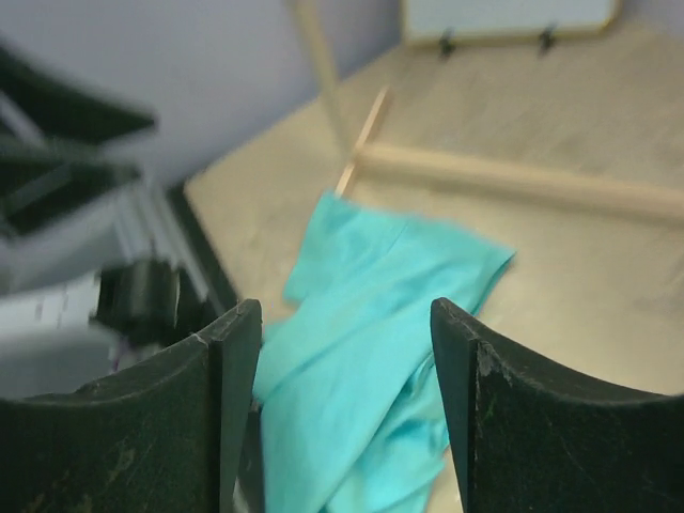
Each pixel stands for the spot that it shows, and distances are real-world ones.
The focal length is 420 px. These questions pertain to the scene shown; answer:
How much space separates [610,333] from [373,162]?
34.5 cm

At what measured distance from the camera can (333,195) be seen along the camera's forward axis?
54.5cm

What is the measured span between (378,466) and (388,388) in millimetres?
76

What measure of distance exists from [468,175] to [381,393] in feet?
0.967

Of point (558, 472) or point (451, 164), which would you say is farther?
point (451, 164)

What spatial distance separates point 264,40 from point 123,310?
0.441 metres

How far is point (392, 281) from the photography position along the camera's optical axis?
0.467 m

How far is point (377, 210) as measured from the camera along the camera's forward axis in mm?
547

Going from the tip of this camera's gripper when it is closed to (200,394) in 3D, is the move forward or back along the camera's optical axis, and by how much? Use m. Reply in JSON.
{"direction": "back", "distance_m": 0.061}

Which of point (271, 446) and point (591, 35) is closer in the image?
point (271, 446)

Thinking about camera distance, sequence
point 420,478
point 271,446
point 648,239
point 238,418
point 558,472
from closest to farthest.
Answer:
point 558,472 < point 238,418 < point 420,478 < point 271,446 < point 648,239

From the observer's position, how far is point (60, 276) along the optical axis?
25.05 inches

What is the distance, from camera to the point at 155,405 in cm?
6.9

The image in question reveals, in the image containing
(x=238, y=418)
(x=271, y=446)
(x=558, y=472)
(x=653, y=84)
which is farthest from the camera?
(x=653, y=84)

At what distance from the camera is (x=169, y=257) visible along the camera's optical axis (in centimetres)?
59.6

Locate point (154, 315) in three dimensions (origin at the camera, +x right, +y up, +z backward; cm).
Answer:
(-19.0, -5.2, -40.8)

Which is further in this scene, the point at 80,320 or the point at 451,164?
the point at 451,164

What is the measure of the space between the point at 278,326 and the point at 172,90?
0.391 meters

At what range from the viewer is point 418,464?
0.383 metres

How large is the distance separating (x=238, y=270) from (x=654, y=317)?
18.93 inches

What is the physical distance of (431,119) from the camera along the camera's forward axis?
58.9 cm

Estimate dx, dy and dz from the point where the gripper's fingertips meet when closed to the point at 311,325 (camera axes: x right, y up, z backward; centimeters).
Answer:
(-4.0, -5.3, -31.1)

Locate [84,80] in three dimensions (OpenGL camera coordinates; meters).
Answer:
(-0.344, 0.237, -0.540)

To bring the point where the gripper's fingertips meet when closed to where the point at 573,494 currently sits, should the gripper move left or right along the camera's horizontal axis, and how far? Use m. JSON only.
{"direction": "right", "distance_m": 0.034}

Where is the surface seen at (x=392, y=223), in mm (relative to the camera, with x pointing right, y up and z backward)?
(52, 45, -499)

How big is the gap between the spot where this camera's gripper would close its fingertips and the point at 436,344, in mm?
34

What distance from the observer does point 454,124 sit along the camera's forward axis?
1.889 feet
